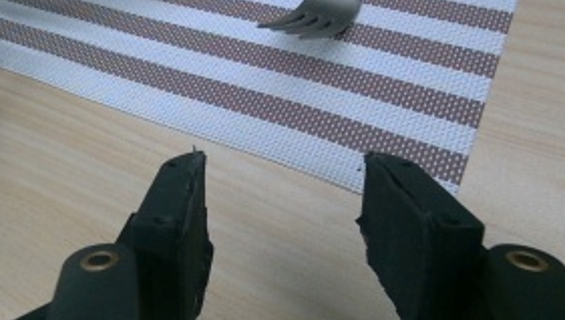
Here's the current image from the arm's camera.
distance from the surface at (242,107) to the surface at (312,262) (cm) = 6.5
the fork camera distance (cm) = 18.3
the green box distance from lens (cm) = not in frame
